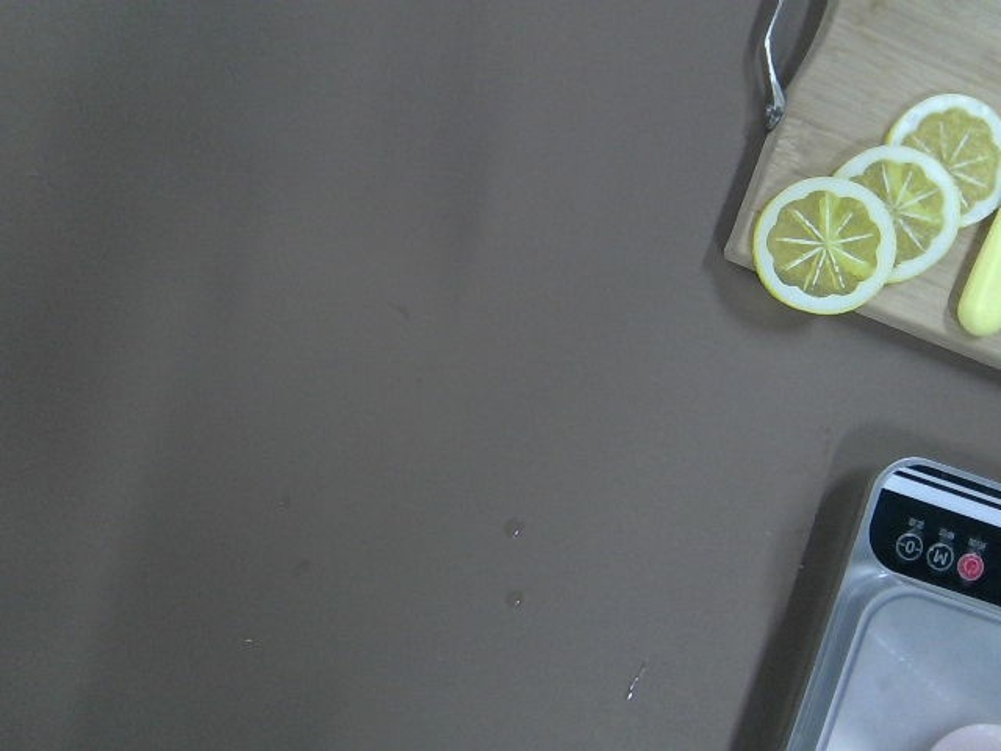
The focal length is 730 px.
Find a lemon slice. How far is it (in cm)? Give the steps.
Position in the image: (825, 238)
Edges: (753, 245), (893, 245)
Apparent span = 893 - 753 = 140 px
Physical span: about 5.9 cm
Depth = focal length * physical span / apparent span = 730 * 5.9 / 140 = 30.8 cm
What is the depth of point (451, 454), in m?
0.33
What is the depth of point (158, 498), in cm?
32.5
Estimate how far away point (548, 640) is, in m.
0.33
